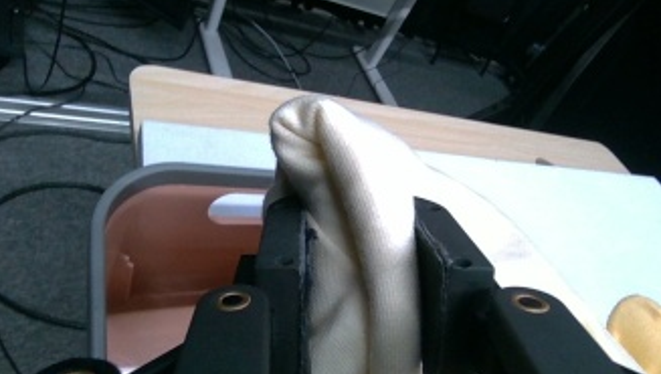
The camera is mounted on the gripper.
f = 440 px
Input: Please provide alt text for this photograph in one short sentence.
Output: A black gripper holds a piece of white fabric beside a pink bin with a grey rim.
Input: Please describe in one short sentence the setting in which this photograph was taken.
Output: The photograph shows a table in an indoor room with cables on a dark carpeted floor.
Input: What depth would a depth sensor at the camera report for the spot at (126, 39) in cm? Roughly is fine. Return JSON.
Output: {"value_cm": 145}
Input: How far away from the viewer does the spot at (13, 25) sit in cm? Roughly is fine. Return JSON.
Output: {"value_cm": 111}
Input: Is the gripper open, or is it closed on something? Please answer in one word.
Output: Closed.
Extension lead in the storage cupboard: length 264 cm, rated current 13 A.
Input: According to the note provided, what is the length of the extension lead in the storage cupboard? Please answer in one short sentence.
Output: The extension lead is 264 cm long.
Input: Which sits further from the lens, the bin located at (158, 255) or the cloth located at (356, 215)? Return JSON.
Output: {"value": "bin"}
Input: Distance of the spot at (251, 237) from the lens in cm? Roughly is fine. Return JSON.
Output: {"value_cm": 25}
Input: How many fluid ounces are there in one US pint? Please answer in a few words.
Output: 16 US fluid ounces.
